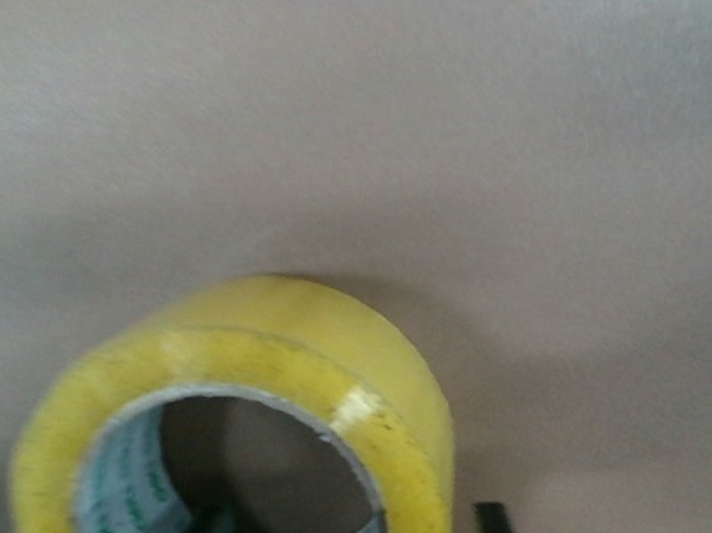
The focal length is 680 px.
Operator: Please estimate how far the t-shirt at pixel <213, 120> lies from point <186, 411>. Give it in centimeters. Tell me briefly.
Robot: I can't spot any t-shirt.
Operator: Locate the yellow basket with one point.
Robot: I don't see a yellow basket.
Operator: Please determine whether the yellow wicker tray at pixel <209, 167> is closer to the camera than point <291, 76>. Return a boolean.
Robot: I can't see the yellow wicker tray here.
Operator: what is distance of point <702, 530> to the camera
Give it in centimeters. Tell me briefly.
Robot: Approximately 19.1 centimeters.
